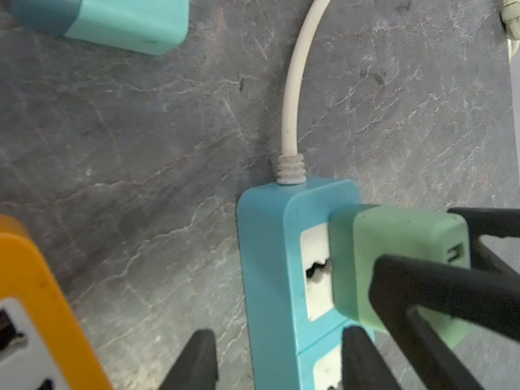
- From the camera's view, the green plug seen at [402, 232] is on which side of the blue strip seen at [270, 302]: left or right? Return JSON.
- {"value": "right"}
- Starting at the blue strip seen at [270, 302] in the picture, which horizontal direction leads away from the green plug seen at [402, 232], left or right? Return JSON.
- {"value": "left"}
